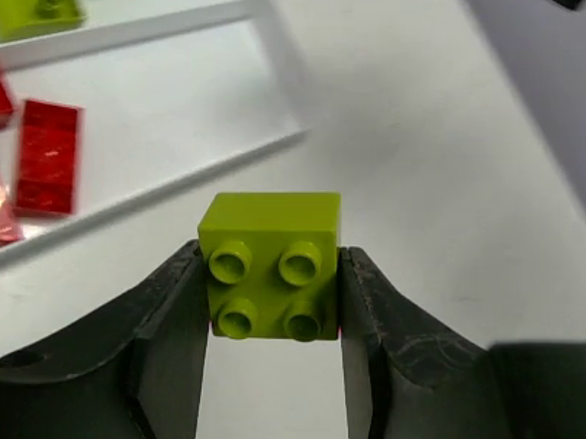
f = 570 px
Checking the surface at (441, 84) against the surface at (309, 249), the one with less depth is the surface at (309, 249).
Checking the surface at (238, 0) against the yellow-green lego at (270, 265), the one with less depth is the yellow-green lego at (270, 265).
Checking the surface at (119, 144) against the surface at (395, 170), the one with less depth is the surface at (119, 144).
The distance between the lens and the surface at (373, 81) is forty-nine centimetres.
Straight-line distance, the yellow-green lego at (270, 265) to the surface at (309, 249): one centimetre.
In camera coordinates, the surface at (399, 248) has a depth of forty-seven centimetres.
